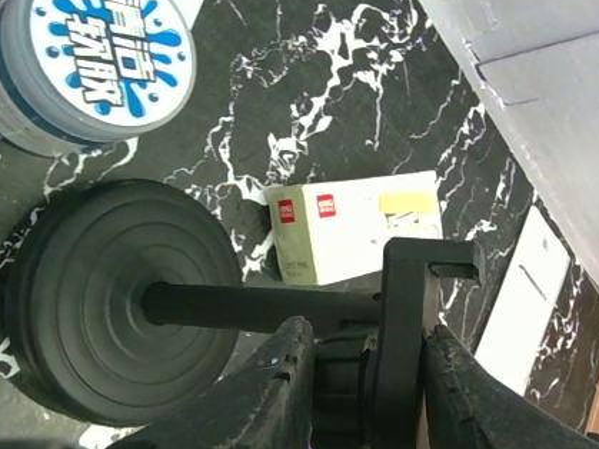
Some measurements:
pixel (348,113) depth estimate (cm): 40.2
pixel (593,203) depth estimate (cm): 54.6
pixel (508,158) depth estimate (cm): 51.8
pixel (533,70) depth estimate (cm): 46.7
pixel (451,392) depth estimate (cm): 9.5
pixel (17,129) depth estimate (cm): 25.9
